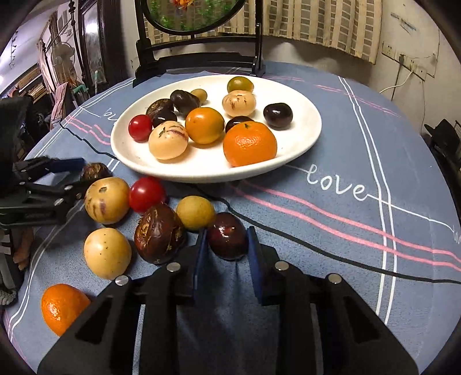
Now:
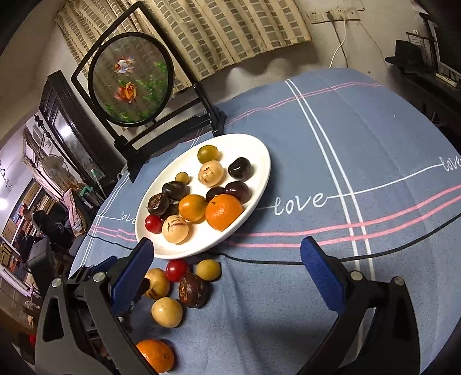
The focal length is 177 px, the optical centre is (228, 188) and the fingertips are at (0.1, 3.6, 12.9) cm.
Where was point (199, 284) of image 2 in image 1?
[176, 230]
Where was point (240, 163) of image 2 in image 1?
[282, 109]
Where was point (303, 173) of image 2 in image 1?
[346, 158]
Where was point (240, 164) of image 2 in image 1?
[281, 109]
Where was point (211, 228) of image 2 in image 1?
[224, 157]
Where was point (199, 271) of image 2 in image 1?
[183, 210]
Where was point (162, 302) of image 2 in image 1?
[106, 236]
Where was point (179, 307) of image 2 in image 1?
[128, 253]
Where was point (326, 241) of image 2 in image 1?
[360, 240]
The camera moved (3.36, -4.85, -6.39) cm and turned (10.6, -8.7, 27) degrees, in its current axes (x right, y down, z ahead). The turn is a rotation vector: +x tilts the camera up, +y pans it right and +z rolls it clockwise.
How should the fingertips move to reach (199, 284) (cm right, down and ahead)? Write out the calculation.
Match in image 1: (176, 230)
Lens distortion: too large to triangulate
Depth by eye ~ 16.6 cm
Right of the camera ~ -3.1 cm
Down from the camera ~ 10.2 cm
Offset = (right, down, depth) - fingertips = (-3.1, 10.2, 16.6) - (0.1, 3.6, 12.9) = (-3.2, 6.6, 3.7) cm
Is that point where the fingertips would close? no
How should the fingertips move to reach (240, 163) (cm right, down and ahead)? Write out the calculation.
Match in image 1: (282, 109)
Lens distortion: too large to triangulate
Depth by eye ~ 25.5 cm
Right of the camera = (x - centre x) * depth / focal length = (240 - 228) * 25.5 / 177 = 1.7 cm
Down from the camera = (y - centre y) * depth / focal length = (163 - 188) * 25.5 / 177 = -3.6 cm
Offset = (right, down, depth) - fingertips = (1.7, -3.6, 25.5) - (0.1, 3.6, 12.9) = (1.6, -7.2, 12.6) cm
Is that point where the fingertips would close? no
